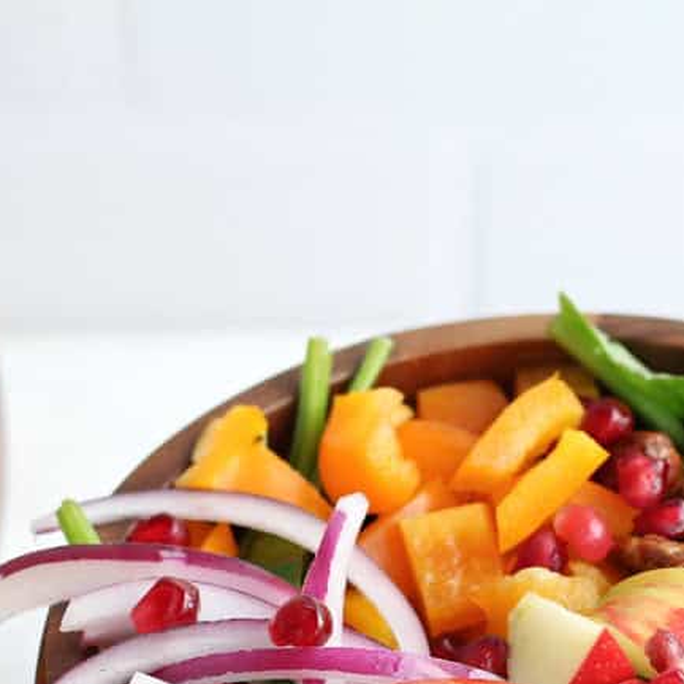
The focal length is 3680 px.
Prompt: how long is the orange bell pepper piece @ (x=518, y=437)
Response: That's around 2.7 cm.

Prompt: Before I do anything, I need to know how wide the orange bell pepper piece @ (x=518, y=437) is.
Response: Something like 1.0 cm.

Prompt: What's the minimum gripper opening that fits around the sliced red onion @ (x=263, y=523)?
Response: 0.5 cm or so.

